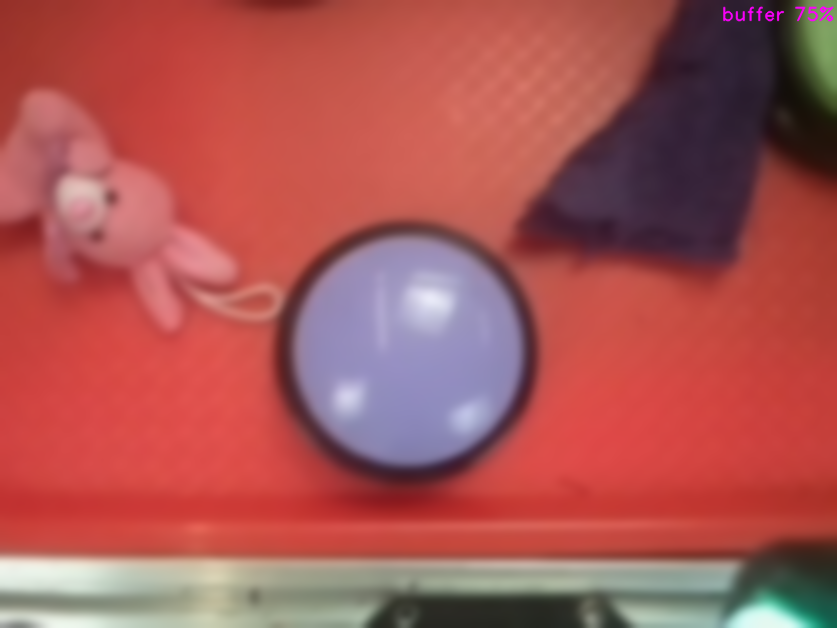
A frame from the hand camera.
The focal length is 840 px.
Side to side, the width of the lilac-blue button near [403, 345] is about 8 centimetres.
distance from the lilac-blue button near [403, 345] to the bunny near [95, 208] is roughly 10 centimetres
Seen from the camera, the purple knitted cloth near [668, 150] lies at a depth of 27 centimetres.
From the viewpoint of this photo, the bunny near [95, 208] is 25 centimetres away.
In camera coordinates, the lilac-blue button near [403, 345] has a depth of 26 centimetres.
